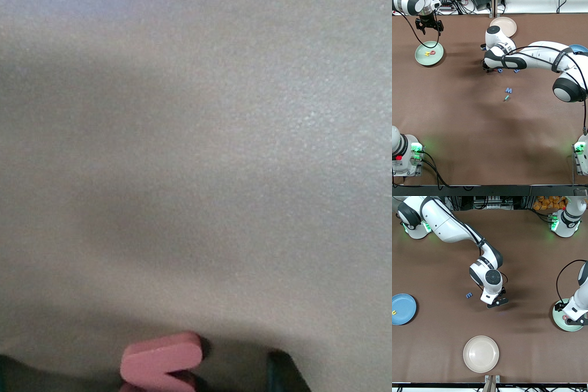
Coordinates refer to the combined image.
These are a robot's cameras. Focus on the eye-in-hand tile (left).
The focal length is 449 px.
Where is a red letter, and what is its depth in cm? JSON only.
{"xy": [162, 385], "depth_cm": 13.9}
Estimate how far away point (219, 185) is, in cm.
13.3
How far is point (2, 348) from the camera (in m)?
0.144
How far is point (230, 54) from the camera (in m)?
0.127
